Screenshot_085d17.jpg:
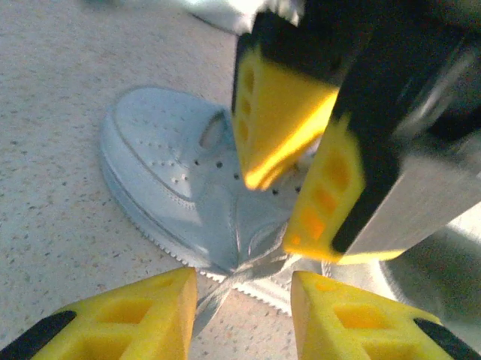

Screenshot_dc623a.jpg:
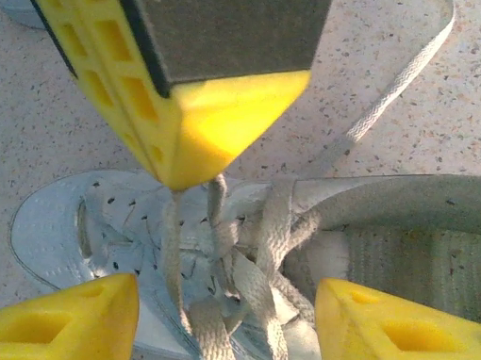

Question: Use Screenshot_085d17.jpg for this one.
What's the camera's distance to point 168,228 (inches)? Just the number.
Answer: 7.3

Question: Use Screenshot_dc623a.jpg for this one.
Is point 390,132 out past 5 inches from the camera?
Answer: yes

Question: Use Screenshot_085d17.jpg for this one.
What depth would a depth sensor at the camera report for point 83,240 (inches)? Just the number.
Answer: 7.9

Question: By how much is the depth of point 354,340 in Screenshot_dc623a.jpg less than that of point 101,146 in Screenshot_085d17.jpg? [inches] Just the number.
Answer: 5.1

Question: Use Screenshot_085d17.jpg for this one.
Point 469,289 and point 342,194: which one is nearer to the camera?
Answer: point 342,194

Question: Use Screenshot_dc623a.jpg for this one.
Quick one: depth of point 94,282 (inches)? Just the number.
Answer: 3.3

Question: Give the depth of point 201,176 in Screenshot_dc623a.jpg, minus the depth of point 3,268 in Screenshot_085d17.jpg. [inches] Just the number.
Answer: -3.6

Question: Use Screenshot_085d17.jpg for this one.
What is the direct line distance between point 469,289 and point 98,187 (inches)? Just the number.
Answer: 9.8

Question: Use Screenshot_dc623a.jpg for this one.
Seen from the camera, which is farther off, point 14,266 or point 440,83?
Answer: point 14,266

